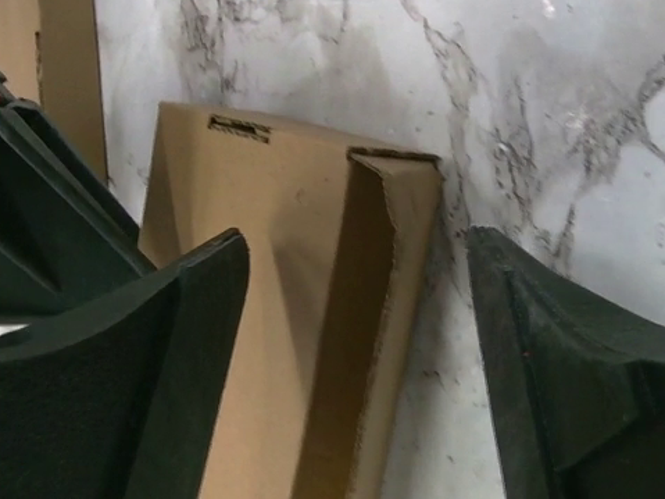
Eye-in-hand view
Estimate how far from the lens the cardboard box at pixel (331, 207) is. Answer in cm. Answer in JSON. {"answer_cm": 14.5}
